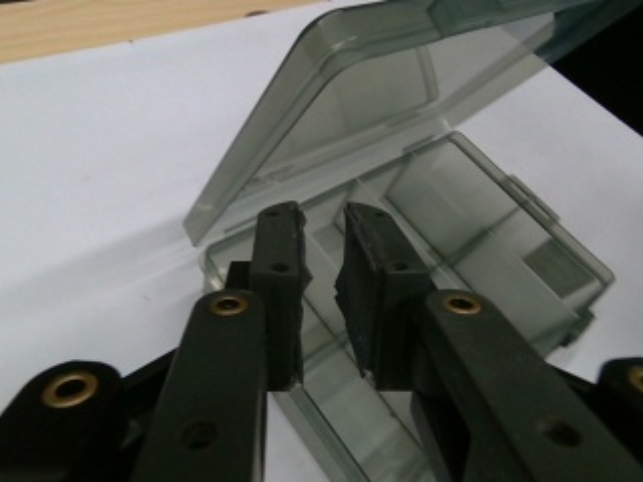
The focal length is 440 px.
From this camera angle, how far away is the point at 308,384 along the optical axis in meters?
0.213

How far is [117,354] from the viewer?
194mm

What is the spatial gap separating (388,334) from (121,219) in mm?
204

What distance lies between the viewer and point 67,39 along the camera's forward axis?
1.070 feet

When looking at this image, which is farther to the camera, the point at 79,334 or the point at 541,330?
the point at 541,330

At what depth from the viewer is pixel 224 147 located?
28.3 centimetres

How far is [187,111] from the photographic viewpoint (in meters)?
0.292

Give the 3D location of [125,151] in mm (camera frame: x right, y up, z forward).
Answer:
(-119, 54, 258)

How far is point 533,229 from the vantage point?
28.1 cm

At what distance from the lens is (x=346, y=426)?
0.207m

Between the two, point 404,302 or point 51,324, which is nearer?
point 404,302

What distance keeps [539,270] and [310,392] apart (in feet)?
0.570

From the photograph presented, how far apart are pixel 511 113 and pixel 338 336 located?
0.295m

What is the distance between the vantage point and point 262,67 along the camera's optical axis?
13.41 inches

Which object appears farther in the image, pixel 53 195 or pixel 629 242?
pixel 629 242

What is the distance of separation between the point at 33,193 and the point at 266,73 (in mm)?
191

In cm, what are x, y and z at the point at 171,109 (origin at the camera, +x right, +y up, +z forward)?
(-10.1, 8.9, 28.8)
